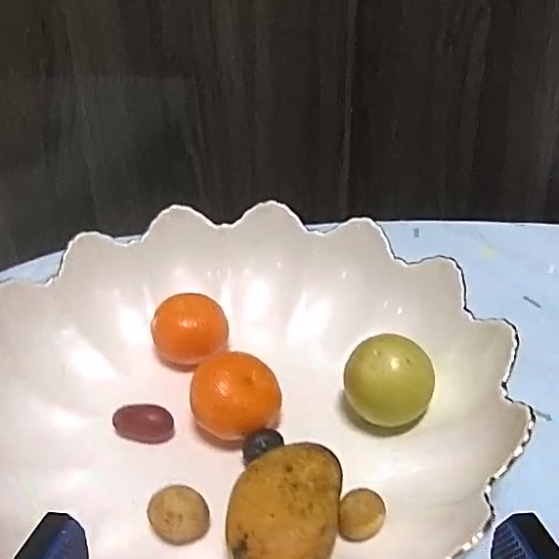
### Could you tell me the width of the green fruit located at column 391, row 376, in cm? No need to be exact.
About 5 cm.

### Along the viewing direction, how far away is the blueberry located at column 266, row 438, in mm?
About 290 mm.

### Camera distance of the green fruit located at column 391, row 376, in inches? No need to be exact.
About 12 in.

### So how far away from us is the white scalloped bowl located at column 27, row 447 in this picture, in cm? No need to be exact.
About 29 cm.

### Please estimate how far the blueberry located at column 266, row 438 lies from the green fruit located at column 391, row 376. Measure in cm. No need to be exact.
About 7 cm.

